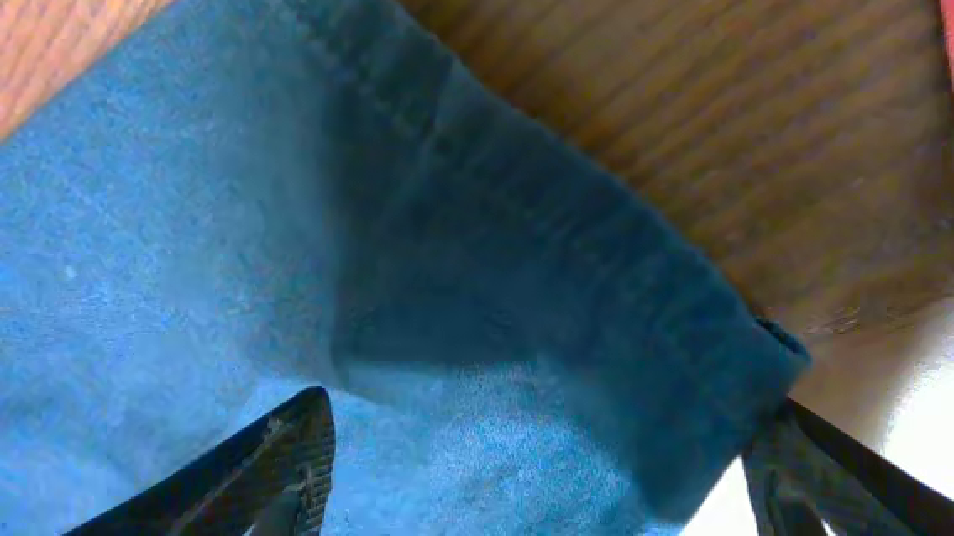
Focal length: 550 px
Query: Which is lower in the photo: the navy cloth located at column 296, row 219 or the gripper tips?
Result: The gripper tips are lower in the photo.
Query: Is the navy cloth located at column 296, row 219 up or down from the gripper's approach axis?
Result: Move up.
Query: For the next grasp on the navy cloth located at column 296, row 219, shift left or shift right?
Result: Left!
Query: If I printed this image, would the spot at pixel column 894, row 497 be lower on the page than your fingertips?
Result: Yes.
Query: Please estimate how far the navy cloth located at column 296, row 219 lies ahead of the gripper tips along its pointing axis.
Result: Looks like 0.030 meters.
